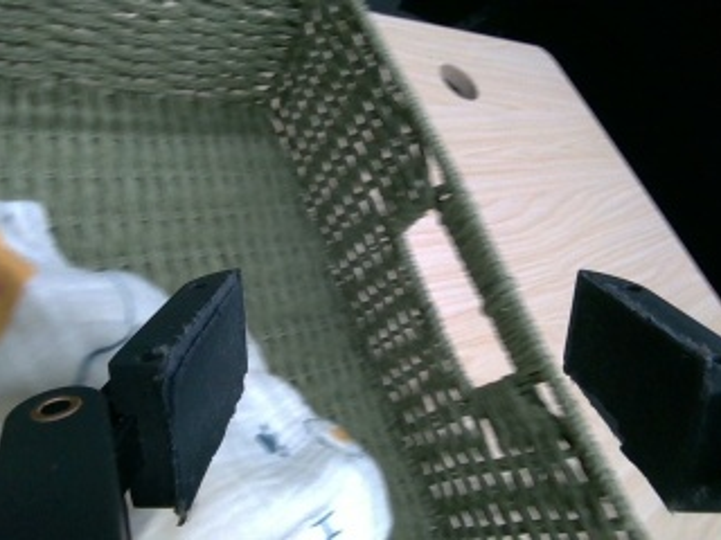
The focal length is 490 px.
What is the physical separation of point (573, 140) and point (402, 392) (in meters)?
0.45

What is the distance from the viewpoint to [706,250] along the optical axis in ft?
3.99

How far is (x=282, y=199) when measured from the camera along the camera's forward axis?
12.14 inches

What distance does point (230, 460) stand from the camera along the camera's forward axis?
0.591 feet

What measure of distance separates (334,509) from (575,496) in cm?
9.4

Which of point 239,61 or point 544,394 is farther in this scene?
point 239,61

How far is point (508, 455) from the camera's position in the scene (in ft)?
0.68

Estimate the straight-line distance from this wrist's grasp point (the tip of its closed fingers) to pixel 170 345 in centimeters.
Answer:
5.8

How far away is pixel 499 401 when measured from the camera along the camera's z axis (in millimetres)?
204

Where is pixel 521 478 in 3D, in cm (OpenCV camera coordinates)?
(6.8, 8.8, 20.5)

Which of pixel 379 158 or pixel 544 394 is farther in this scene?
pixel 379 158

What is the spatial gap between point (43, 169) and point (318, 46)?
158mm

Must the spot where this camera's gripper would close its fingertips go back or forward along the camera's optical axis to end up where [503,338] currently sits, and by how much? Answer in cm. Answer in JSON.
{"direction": "forward", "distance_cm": 8.6}

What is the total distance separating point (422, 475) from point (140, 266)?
183mm

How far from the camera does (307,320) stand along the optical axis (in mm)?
278

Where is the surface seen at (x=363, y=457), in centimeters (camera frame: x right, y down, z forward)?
(0.2, 8.5, 22.0)

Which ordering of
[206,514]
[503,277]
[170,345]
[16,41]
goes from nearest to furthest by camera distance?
1. [170,345]
2. [206,514]
3. [503,277]
4. [16,41]

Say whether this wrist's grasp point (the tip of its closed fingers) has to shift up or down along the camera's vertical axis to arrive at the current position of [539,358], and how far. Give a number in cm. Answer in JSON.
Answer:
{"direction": "down", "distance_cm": 2.7}

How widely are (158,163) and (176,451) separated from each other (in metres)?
0.24

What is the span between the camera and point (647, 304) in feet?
0.27

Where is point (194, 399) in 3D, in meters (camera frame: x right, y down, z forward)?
(-0.025, 0.020, 0.074)

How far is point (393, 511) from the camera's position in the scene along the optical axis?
9.93 inches

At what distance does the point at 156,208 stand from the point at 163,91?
8.3 cm

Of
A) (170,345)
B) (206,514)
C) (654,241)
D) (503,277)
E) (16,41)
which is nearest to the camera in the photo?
(170,345)

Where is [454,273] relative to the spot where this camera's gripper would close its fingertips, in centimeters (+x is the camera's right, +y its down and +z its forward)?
(5.9, -0.5, 25.0)

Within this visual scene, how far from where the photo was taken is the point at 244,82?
0.31 m
